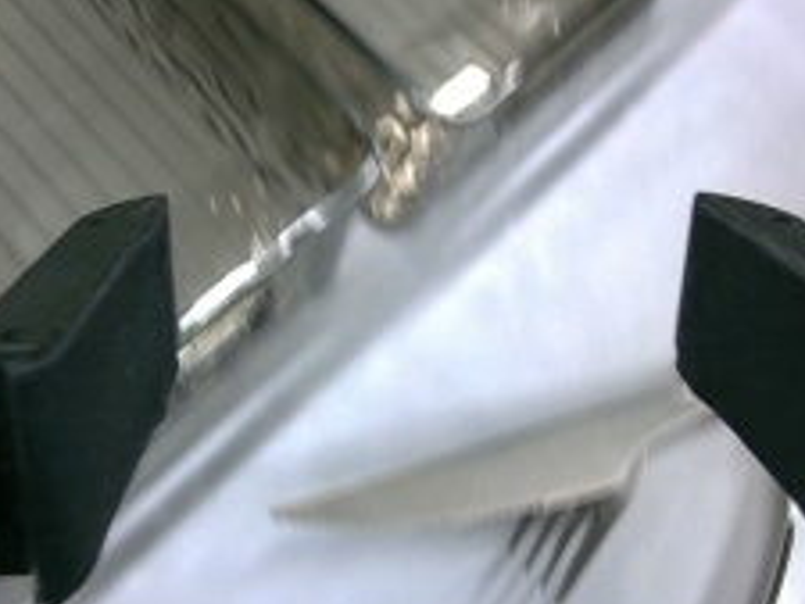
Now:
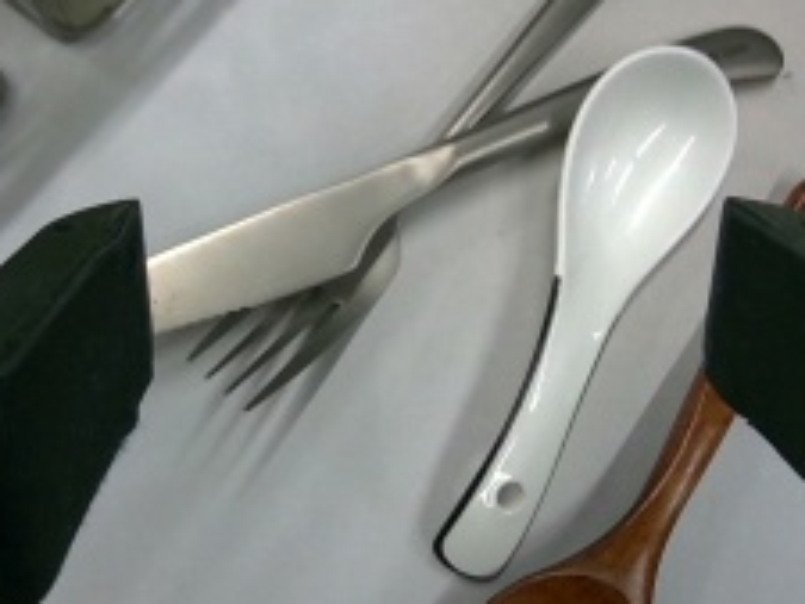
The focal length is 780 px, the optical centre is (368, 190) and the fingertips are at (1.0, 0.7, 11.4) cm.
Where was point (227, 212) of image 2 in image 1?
[509, 414]
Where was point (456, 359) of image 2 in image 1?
[689, 574]
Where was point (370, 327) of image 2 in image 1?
[617, 535]
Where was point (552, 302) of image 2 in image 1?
[788, 542]
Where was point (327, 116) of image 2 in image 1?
[592, 334]
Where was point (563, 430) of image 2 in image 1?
out of view
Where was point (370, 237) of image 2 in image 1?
[636, 453]
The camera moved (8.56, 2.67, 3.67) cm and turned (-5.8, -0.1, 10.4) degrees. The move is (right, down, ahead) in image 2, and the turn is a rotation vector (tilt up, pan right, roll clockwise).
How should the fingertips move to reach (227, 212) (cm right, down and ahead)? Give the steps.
Match in image 1: (509, 414)
Lens distortion: small
With the camera's turn undone = (509, 414) rotated by (5.8, 0.1, -10.4) degrees = (538, 303)
Disparity in x = 538 − 227 = 311 px
Pixels from centre = 538 − 368 = 170 px
Depth = (focal length × move right − pixels from centre × move ahead) / disparity = (780 × 8.56 − 170 × 3.67) / 311 = (6676.8 − 623.9) / 311 = 6052.9 / 311 = 19.5 cm
Right of the camera = (x − centre x) × depth / focal length = (227 − 368) × 19.5 / 780 = -3.5 cm
Down from the camera = (y − centre y) × depth / focal length = (212 − 190) × 19.5 / 780 = 0.6 cm
From the fingertips = (right, down, depth) − fingertips = (-3.5, 0.6, 19.5) − (1.0, 0.7, 11.4) = (-4.5, -0.1, 8.1) cm
Between the fingers? no
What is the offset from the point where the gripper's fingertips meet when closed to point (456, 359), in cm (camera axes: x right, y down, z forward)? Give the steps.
Match in image 1: (689, 574)
Lens distortion: small
With the camera's turn undone = (689, 574) rotated by (5.8, 0.1, -10.4) degrees = (733, 420)
Disparity in x = 733 − 456 = 277 px
Pixels from centre = 733 − 368 = 365 px
Depth = (focal length × move right − pixels from centre × move ahead) / disparity = (780 × 8.56 − 365 × 3.67) / 277 = (6676.8 − 1339.55) / 277 = 5337.25 / 277 = 19.3 cm
Right of the camera = (x − centre x) × depth / focal length = (456 − 368) × 19.3 / 780 = 2.2 cm
Down from the camera = (y − centre y) × depth / focal length = (359 − 190) × 19.3 / 780 = 4.2 cm
From the fingertips = (right, down, depth) − fingertips = (2.2, 4.2, 19.3) − (1.0, 0.7, 11.4) = (1.2, 3.5, 7.9) cm
Between the fingers? no
